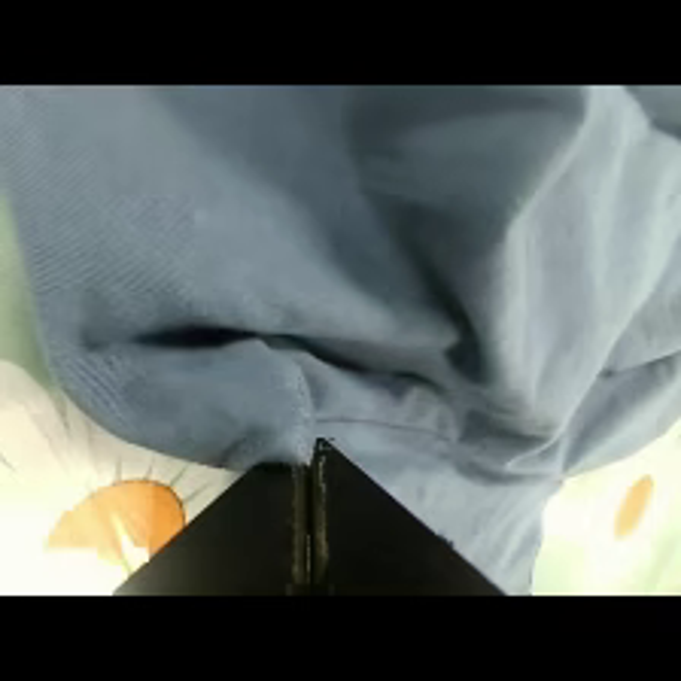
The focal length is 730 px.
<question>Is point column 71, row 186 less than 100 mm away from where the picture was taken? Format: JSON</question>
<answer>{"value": false}</answer>
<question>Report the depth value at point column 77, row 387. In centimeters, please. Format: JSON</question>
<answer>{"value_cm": 15.4}</answer>
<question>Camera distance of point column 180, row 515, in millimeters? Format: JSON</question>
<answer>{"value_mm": 193}</answer>
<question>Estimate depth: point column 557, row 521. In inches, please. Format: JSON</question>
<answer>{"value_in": 13.5}</answer>
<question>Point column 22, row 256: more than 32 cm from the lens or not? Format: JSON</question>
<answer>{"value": false}</answer>
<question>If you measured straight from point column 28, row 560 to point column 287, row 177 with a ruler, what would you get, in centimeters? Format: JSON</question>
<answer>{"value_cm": 10.8}</answer>
